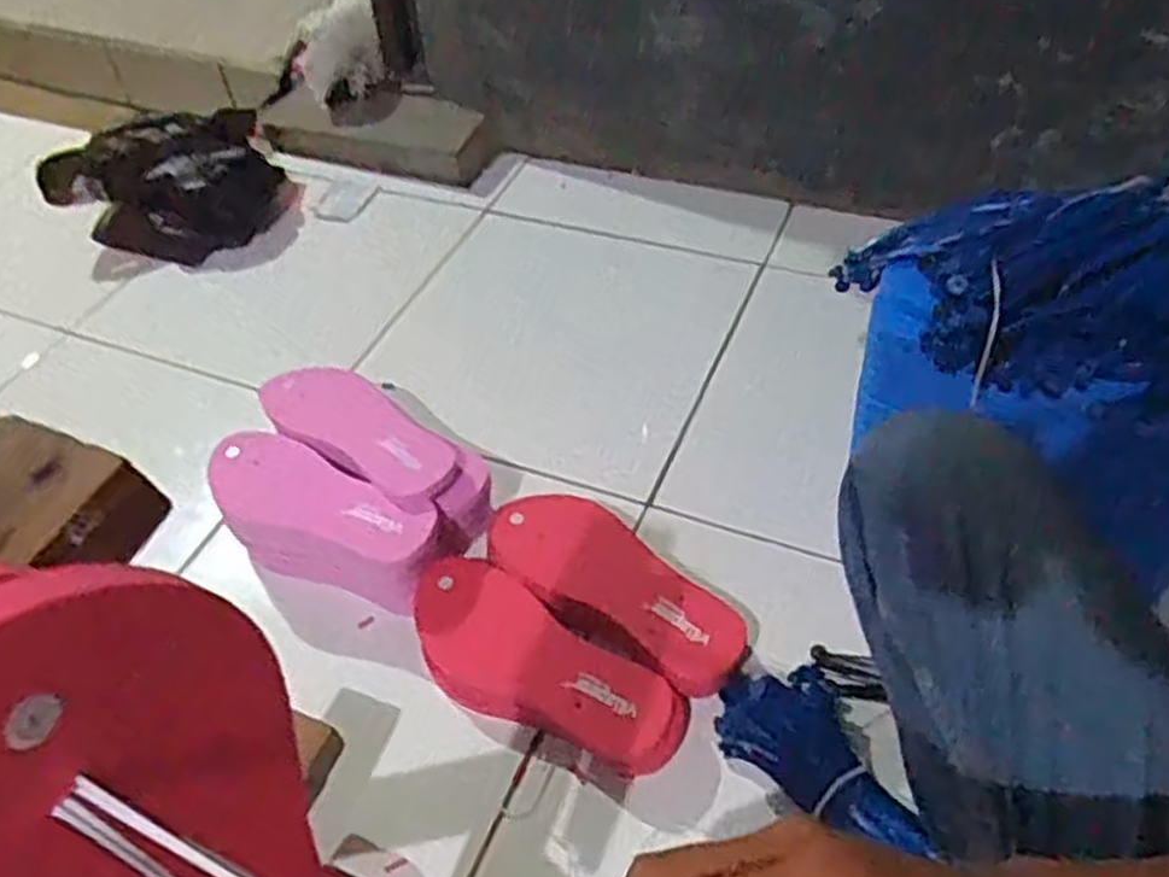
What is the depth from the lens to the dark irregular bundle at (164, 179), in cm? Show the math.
Edge pixels: (37, 187), (294, 187)
Physical size parallel to the image plane ~ 35.8 cm
Size in the image = 294 - 37 = 257 px
Focal length ~ 930 px
Distance from the camera = focal length * physical size / size in the image = 930 * 35.8 / 257 = 129.5 cm
